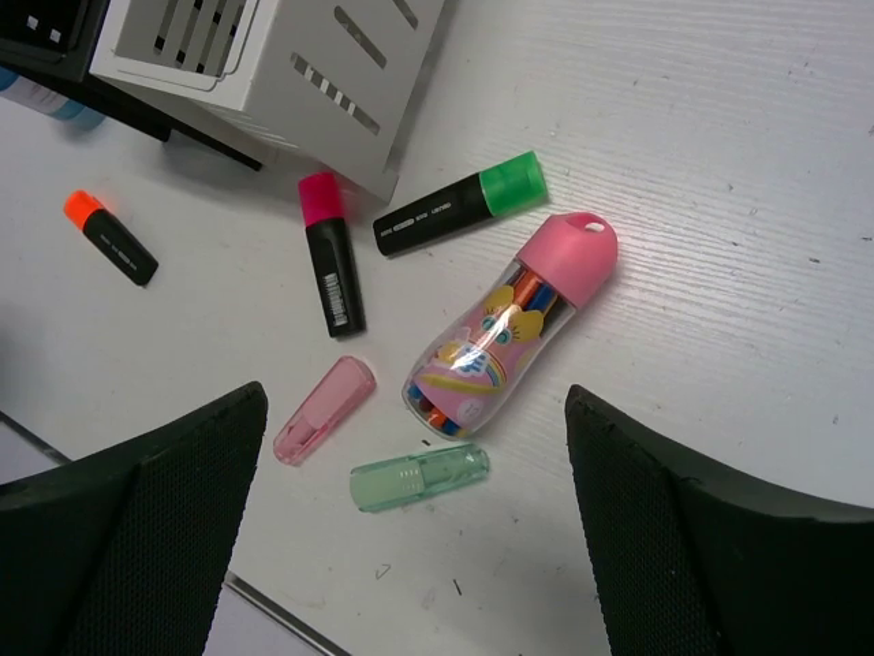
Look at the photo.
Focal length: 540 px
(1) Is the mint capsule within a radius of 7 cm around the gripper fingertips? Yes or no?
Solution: No
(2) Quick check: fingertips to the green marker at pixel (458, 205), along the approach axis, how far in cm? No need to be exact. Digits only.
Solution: 17
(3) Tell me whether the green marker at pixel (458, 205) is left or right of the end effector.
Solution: right
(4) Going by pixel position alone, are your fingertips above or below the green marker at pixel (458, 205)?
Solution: Below
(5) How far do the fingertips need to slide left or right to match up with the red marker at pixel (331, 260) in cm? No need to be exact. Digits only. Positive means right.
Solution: -6
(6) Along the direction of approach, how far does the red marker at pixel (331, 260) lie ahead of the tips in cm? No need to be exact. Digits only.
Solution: 17
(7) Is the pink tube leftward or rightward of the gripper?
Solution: right
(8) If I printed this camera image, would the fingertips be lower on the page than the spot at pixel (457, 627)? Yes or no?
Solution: No
